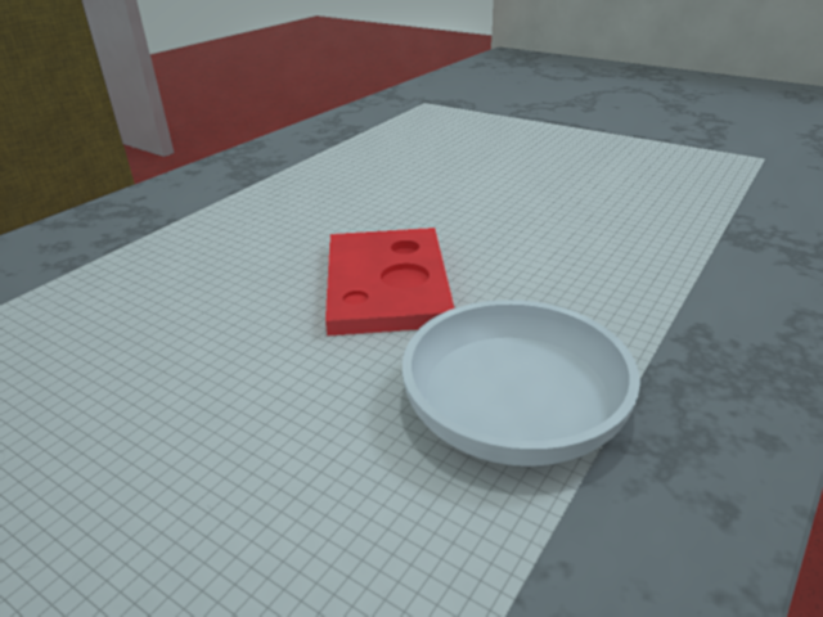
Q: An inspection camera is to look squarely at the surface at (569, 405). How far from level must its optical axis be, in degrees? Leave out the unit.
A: 90
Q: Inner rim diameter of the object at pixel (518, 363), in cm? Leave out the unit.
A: 9.9
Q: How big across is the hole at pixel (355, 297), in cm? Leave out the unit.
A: 1.5
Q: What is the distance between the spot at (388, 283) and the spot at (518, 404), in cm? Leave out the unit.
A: 12.6
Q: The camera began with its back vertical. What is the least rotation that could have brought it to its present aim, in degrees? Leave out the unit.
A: 34
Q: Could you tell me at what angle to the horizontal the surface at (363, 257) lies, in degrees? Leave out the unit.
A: 0
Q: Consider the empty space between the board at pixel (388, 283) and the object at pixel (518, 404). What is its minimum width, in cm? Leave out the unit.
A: 1.4
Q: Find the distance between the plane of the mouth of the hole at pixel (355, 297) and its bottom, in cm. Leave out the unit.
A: 0.3
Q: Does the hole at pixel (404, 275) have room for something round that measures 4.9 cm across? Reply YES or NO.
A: NO
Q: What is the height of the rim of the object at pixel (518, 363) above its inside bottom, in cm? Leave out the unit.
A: 1.7
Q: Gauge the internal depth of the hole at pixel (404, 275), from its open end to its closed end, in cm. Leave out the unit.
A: 0.5
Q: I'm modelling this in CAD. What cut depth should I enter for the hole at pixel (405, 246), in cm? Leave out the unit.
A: 0.6
